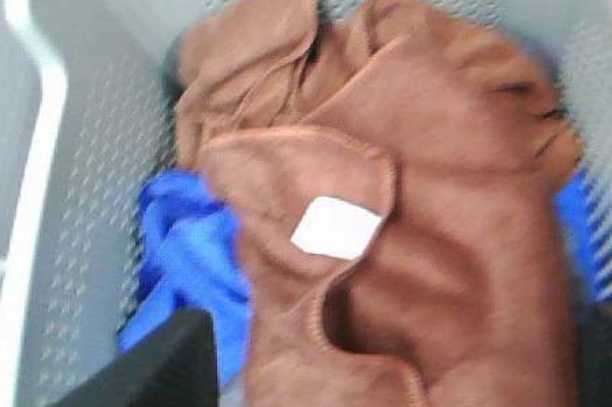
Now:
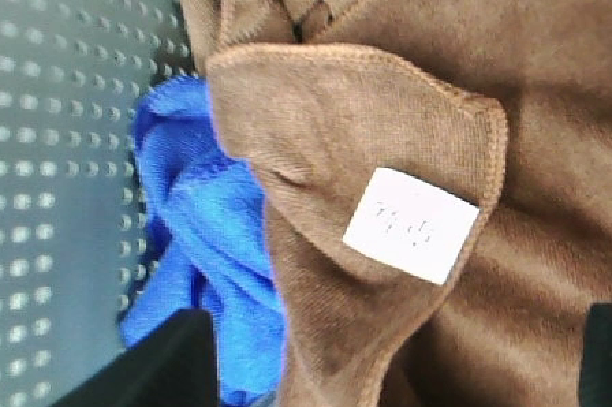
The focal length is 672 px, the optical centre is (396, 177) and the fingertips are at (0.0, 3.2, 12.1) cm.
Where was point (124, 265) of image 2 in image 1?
[121, 298]
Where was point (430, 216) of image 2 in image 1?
[348, 221]
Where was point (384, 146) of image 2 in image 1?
[318, 188]
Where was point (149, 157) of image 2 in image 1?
[151, 214]
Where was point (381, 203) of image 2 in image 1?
[317, 215]
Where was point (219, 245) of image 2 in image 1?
[202, 265]
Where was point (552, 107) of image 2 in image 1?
[421, 171]
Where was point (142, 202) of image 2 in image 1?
[137, 254]
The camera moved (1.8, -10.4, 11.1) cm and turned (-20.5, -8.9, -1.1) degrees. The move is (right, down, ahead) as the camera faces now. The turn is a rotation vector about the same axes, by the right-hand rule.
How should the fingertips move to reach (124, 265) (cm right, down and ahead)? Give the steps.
Same point in image 1: (121, 298)
Lens distortion: small
With the camera's turn undone = (121, 298) rotated by (20.5, 8.9, 1.1) degrees = (237, 50)
Shift in y = 50 - 265 = -215 px
Pixels from centre = 50 - 177 = -127 px
Depth = (focal length · move down - pixels from centre · move ahead) / shift = (672 · (-10.4) - (-127) · 11.1) / (-215) = (-6988.8 - (-1409.7)) / (-215) = -5579.1 / (-215) = 25.9 cm
Right of the camera = (x - centre x) · depth / focal length = (124 - 396) · 25.9 / 672 = -10.5 cm
Down from the camera = (y - centre y) · depth / focal length = (265 - 177) · 25.9 / 672 = 3.4 cm
From the fingertips = (right, down, depth) - fingertips = (-10.5, 3.4, 25.9) - (0.0, 3.2, 12.1) = (-10.5, 0.2, 13.8) cm
Would closing now pinch that exact spot? no
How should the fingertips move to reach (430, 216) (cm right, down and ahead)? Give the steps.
Same point in image 1: (348, 221)
Lens distortion: small
With the camera's turn undone = (348, 221) rotated by (20.5, 8.9, 1.1) degrees = (455, -26)
Shift in y = -26 - 216 = -242 px
Pixels from centre = -26 - 177 = -203 px
Depth = (focal length · move down - pixels from centre · move ahead) / shift = (672 · (-10.4) - (-203) · 11.1) / (-242) = (-6988.8 - (-2253.3)) / (-242) = -4735.5 / (-242) = 19.6 cm
Right of the camera = (x - centre x) · depth / focal length = (430 - 396) · 19.6 / 672 = 1.0 cm
Down from the camera = (y - centre y) · depth / focal length = (216 - 177) · 19.6 / 672 = 1.1 cm
From the fingertips = (right, down, depth) - fingertips = (1.0, 1.1, 19.6) - (0.0, 3.2, 12.1) = (1.0, -2.1, 7.5) cm
Would closing now pinch that exact spot? no
